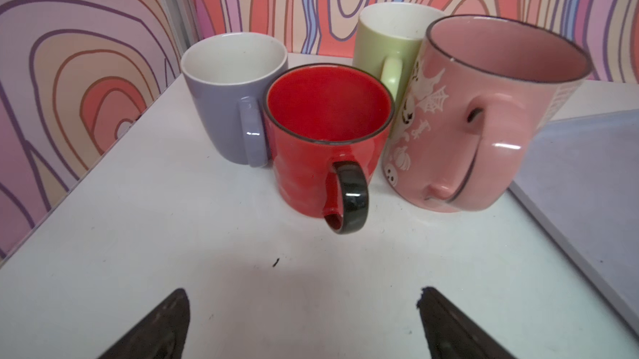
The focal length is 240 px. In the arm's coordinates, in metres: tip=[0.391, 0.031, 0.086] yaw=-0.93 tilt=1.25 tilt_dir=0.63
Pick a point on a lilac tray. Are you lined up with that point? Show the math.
Lilac tray: at (579, 185)
Going straight down, the gripper lands at: (299, 347)
Offset right in the picture ≈ 0.258 m
Offset up in the picture ≈ 0.112 m
Picture right, in the arm's axes = (cos(yaw), sin(yaw)) = (cos(-0.93), sin(-0.93)) = (0.598, -0.802)
Picture up, in the arm's axes = (-sin(yaw), cos(yaw)) = (0.802, 0.598)
Move = offset right * picture right + offset up * picture up = 0.258 * (0.598, -0.802) + 0.112 * (0.802, 0.598) = (0.244, -0.140) m
Target = tip + move = (0.391, 0.031) + (0.244, -0.140) = (0.635, -0.109) m
Distance to move = sqrt(0.244^2 + (-0.140)^2) = 0.281 m
Lined up (within 0.02 m)? 0.281 >= 0.02, so no
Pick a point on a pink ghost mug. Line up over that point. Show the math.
Pink ghost mug: at (454, 154)
Going straight down, the gripper lands at: (299, 347)
Offset right in the picture ≈ 0.099 m
Offset up in the picture ≈ 0.084 m
Picture right, in the arm's axes = (cos(yaw), sin(yaw)) = (cos(-0.93), sin(-0.93)) = (0.598, -0.802)
Picture up, in the arm's axes = (-sin(yaw), cos(yaw)) = (0.802, 0.598)
Move = offset right * picture right + offset up * picture up = 0.099 * (0.598, -0.802) + 0.084 * (0.802, 0.598) = (0.127, -0.029) m
Target = tip + move = (0.391, 0.031) + (0.127, -0.029) = (0.518, 0.002) m
Distance to move = sqrt(0.127^2 + (-0.029)^2) = 0.130 m
Already lined up (within 0.02 m)? 0.130 >= 0.02, so no
